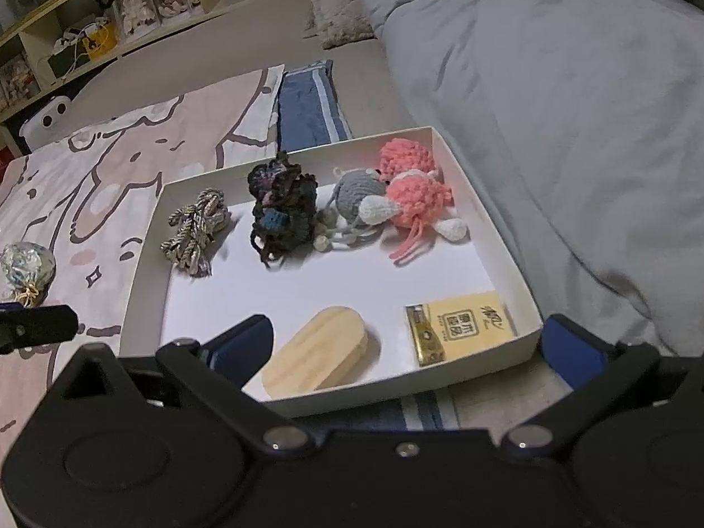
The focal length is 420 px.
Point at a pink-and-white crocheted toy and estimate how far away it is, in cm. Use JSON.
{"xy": [417, 190], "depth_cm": 37.1}
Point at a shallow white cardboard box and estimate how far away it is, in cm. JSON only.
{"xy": [520, 319], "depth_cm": 29.4}
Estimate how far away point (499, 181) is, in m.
0.36
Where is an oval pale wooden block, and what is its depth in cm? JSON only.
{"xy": [319, 353], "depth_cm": 28.3}
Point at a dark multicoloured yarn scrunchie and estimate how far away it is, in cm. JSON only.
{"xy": [282, 210], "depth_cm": 36.2}
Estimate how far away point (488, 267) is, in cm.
35.4
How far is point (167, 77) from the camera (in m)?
0.80
